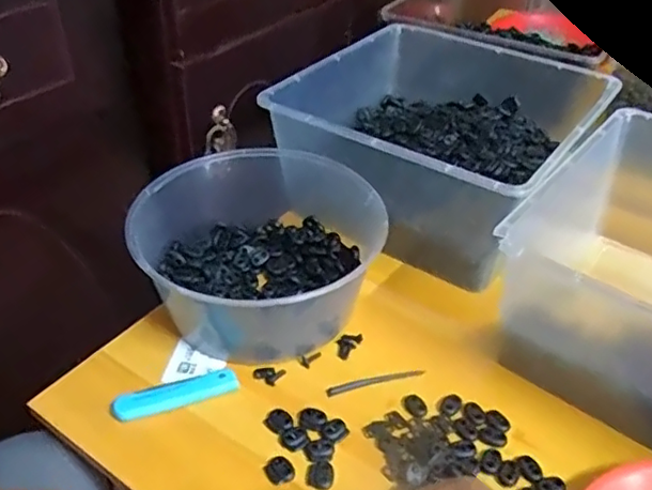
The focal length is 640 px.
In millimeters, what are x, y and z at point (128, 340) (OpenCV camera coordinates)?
(-182, 88, 586)

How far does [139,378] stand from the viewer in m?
0.576

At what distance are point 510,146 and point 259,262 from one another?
1.031 ft

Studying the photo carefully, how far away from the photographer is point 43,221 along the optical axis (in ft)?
2.107

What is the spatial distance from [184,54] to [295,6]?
0.166 m

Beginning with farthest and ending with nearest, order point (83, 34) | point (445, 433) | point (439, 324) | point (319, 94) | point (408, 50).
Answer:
point (408, 50), point (319, 94), point (439, 324), point (83, 34), point (445, 433)

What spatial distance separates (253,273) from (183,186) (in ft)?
0.362

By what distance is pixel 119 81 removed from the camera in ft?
2.001

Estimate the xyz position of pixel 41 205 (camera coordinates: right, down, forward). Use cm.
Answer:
(-28.3, -3.9, 63.0)

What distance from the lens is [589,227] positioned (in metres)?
0.683

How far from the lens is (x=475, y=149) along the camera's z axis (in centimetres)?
70.5

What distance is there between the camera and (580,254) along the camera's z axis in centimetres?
68.4

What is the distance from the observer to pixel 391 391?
0.540m

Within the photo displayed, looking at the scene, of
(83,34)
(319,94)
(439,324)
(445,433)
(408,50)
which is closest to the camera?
(445,433)

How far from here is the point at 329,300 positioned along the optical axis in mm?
567

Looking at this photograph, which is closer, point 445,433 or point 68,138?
point 445,433

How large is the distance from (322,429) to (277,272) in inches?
7.40

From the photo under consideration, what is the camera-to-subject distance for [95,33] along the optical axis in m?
0.565

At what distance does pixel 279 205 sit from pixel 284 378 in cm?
21.2

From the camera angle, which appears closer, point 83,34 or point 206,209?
point 83,34

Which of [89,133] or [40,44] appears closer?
[40,44]

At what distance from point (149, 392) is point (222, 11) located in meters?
0.391

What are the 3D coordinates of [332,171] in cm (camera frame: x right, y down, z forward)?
(0.7, -7.1, 61.7)
